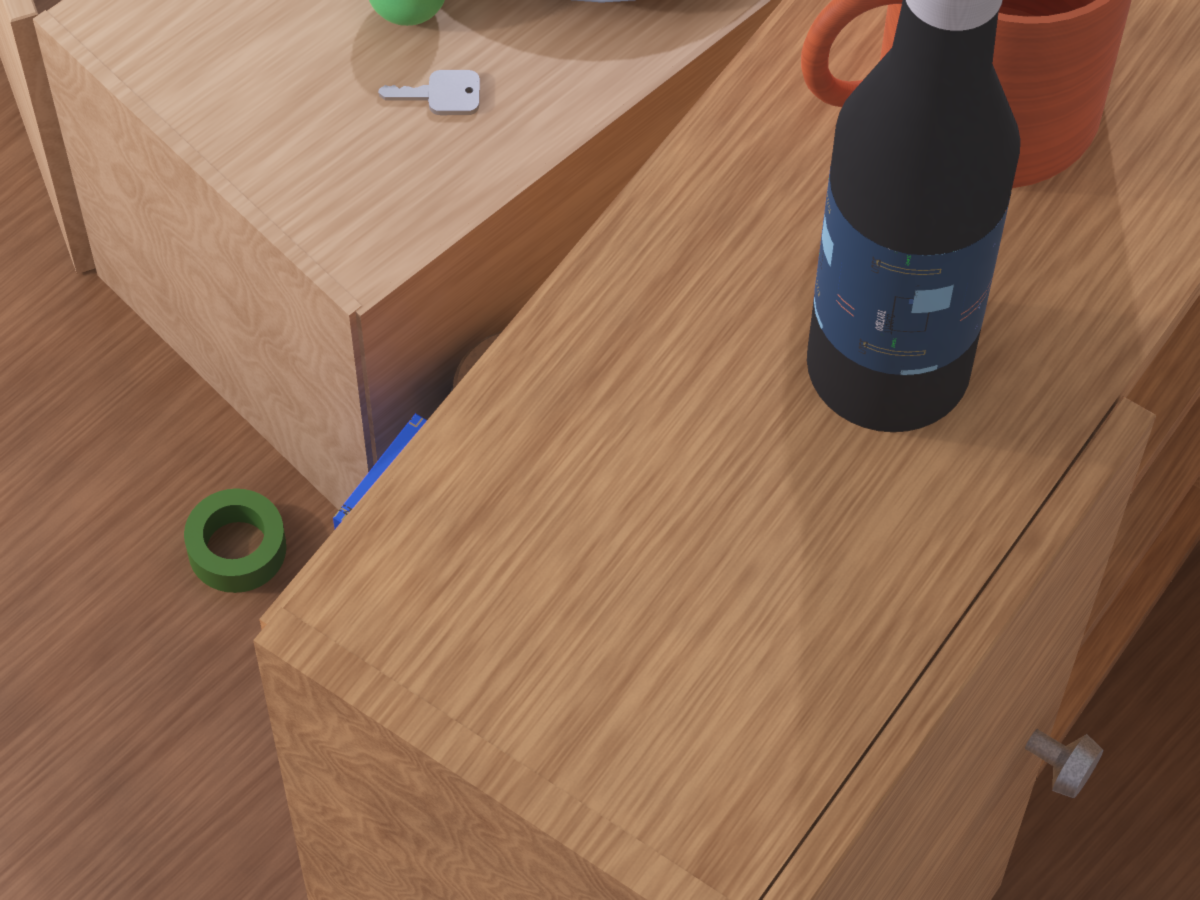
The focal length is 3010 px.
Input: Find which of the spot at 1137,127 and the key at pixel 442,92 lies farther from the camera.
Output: the key at pixel 442,92
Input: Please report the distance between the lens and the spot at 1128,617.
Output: 5.1 feet
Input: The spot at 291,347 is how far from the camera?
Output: 4.8 feet
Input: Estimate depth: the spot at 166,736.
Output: 5.0 feet
